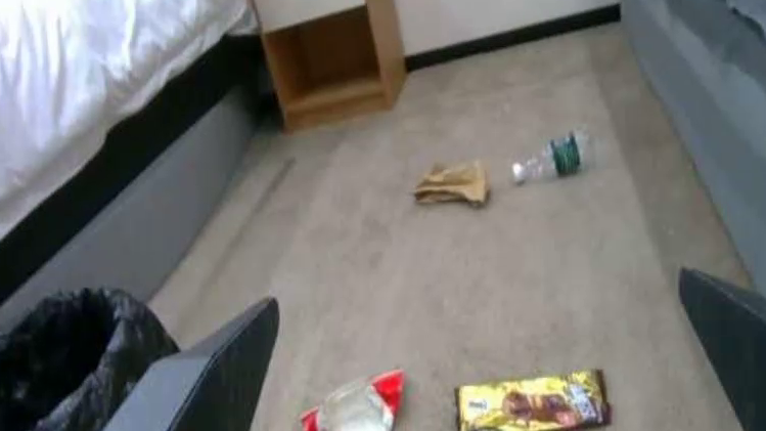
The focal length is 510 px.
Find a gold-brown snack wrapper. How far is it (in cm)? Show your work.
Location: (533, 403)
Endpoints: (457, 415), (606, 396)
Span in the image = √((606 - 457)² + (415 - 396)²) = 150 px
Real span ≈ 20.0 cm
Distance = focal length · real span / span in the image = 510 · 20.0 / 150 = 68.0 cm
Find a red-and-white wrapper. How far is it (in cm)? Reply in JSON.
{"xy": [354, 415], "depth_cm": 71.4}
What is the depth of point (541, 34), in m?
1.906
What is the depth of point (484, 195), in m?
1.110
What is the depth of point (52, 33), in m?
0.970
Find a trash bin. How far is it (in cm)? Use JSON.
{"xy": [33, 380], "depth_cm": 61.7}
